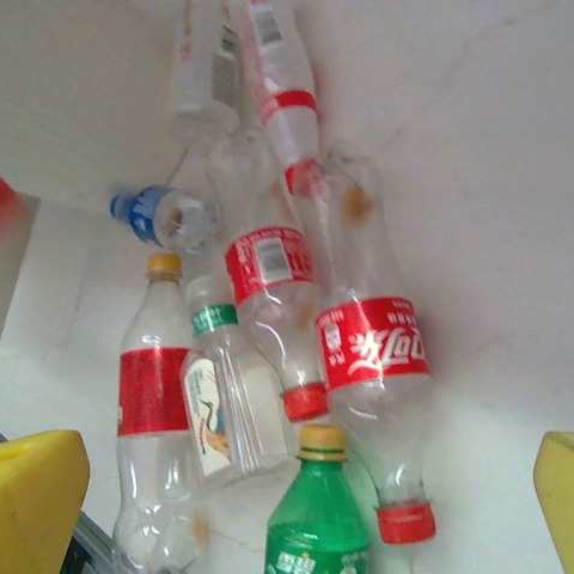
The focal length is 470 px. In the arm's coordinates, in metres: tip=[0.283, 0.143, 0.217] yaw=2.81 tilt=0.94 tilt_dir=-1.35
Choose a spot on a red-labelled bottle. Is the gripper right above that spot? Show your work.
Red-labelled bottle: at (370, 335)
Going straight down, the gripper lands at: (528, 437)
Error right in the picture ≈ -0.063 m
Error up in the picture ≈ 0.053 m
Picture right, in the arm's axes = (cos(yaw), sin(yaw)) = (cos(2.81), sin(2.81)) = (-0.946, 0.326)
Picture up, in the arm's axes = (-sin(yaw), cos(yaw)) = (-0.326, -0.946)
Move = error right · picture right + error up · picture up = -0.063 · (-0.946, 0.326) + 0.053 · (-0.326, -0.946) = (0.042, -0.071) m
Goal = tip + move = (0.283, 0.143) + (0.042, -0.071) = (0.325, 0.072) m
Distance to move = √(0.042² + (-0.071)²) = 0.082 m
Lined up (within 0.02 m)? 0.082 ≥ 0.02, so no
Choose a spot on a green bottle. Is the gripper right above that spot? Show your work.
Green bottle: at (316, 529)
Going straight down, the gripper lands at: (528, 437)
Error right in the picture ≈ -0.106 m
Error up in the picture ≈ -0.049 m
Picture right, in the arm's axes = (cos(yaw), sin(yaw)) = (cos(2.81), sin(2.81)) = (-0.946, 0.326)
Picture up, in the arm's axes = (-sin(yaw), cos(yaw)) = (-0.326, -0.946)
Move = error right · picture right + error up · picture up = -0.106 · (-0.946, 0.326) + (-0.049) · (-0.326, -0.946) = (0.116, 0.012) m
Goal = tip + move = (0.283, 0.143) + (0.116, 0.012) = (0.399, 0.155) m
Distance to move = √(0.116² + 0.012²) = 0.117 m
Lined up (within 0.02 m)? 0.117 ≥ 0.02, so no
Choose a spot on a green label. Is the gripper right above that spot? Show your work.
Green label: at (215, 316)
Going straight down, the gripper lands at: (528, 437)
Error right in the picture ≈ -0.202 m
Error up in the picture ≈ 0.086 m
Picture right, in the arm's axes = (cos(yaw), sin(yaw)) = (cos(2.81), sin(2.81)) = (-0.946, 0.326)
Picture up, in the arm's axes = (-sin(yaw), cos(yaw)) = (-0.326, -0.946)
Move = error right · picture right + error up · picture up = -0.202 · (-0.946, 0.326) + 0.086 · (-0.326, -0.946) = (0.163, -0.147) m
Goal = tip + move = (0.283, 0.143) + (0.163, -0.147) = (0.446, -0.004) m
Distance to move = √(0.163² + (-0.147)²) = 0.219 m
Lined up (within 0.02 m)? 0.219 ≥ 0.02, so no
